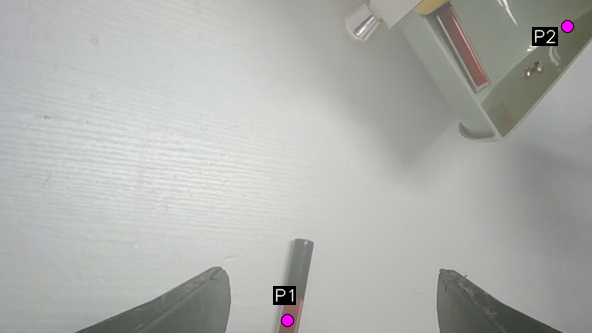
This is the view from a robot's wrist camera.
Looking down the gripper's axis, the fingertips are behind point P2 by 27.7cm.
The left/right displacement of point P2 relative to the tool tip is 18.5cm to the right.
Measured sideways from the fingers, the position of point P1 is 3.3cm to the left.
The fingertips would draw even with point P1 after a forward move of 4.9cm.
